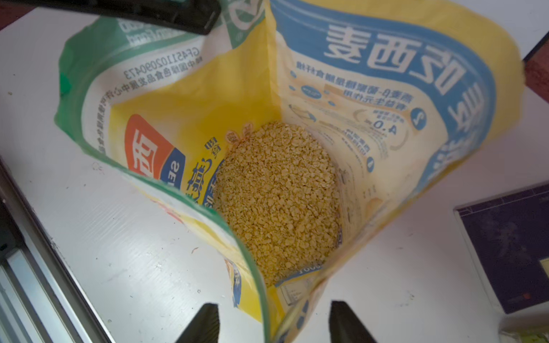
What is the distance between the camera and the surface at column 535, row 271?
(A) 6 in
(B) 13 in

B

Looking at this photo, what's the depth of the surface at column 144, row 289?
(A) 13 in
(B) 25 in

A

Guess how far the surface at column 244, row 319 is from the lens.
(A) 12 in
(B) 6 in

A

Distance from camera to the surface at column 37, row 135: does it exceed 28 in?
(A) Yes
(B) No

B

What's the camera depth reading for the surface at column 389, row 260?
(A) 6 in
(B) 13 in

B

